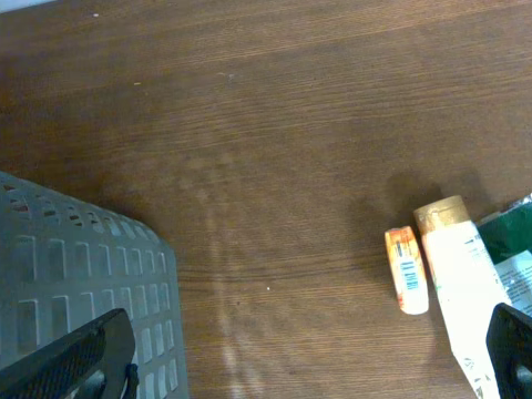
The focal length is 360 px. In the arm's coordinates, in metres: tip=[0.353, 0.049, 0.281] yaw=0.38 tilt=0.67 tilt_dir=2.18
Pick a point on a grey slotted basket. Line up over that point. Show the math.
Grey slotted basket: at (61, 261)
Spot straight below the gripper: (359, 285)
Error right in the picture ≈ -0.178 m
Error up in the picture ≈ 0.018 m
Picture right, in the arm's axes = (cos(yaw), sin(yaw)) = (cos(0.38), sin(0.38)) = (0.929, 0.371)
Picture up, in the arm's axes = (-sin(yaw), cos(yaw)) = (-0.371, 0.929)
Move = error right * picture right + error up * picture up = -0.178 * (0.929, 0.371) + 0.018 * (-0.371, 0.929) = (-0.172, -0.049) m
Target = tip + move = (0.353, 0.049) + (-0.172, -0.049) = (0.181, 0.000) m
Distance to move = sqrt((-0.172)^2 + (-0.049)^2) = 0.179 m
Lined up before moving (within 0.02 m)? 0.179 >= 0.02, so no
